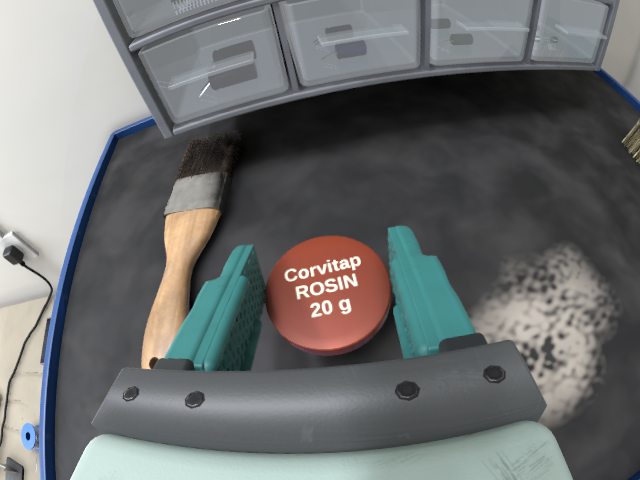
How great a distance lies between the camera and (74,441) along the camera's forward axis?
0.157m

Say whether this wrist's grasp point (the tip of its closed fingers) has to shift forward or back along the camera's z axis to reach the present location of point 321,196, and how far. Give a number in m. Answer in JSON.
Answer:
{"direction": "forward", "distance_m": 0.090}

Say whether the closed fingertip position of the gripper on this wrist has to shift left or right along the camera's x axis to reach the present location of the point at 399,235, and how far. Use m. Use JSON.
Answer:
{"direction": "right", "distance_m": 0.031}

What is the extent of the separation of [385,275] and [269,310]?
5.6 centimetres

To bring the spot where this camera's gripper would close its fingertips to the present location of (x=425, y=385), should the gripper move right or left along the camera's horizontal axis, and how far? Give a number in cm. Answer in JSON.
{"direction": "right", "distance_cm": 1.8}

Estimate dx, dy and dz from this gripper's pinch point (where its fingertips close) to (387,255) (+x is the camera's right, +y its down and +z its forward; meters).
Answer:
(0.041, 0.000, 0.054)

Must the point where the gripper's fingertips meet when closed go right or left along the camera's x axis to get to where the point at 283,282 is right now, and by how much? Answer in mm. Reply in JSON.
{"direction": "left", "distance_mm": 19}

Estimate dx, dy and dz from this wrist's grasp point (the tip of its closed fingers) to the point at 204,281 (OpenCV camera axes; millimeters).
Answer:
(-82, 18, 64)

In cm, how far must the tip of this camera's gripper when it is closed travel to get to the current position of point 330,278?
0.8

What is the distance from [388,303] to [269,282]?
0.189ft

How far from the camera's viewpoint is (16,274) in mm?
540

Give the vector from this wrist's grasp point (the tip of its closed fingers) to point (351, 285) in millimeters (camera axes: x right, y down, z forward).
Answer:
(13, 11, -3)

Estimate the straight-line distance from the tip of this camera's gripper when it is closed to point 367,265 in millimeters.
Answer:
21

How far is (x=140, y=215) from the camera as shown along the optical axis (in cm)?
26.6

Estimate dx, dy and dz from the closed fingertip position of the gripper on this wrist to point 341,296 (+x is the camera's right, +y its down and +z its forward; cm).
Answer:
(0.8, 1.5, -0.5)

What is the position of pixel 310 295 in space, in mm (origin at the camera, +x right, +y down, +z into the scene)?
(-4, 26, 151)

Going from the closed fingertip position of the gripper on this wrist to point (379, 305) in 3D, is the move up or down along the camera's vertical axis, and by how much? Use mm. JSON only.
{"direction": "down", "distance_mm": 19}

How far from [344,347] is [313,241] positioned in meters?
0.057

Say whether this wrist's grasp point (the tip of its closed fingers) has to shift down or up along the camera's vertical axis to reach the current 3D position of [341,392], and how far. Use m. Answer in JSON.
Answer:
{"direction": "down", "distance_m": 0.019}

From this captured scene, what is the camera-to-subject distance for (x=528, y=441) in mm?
39
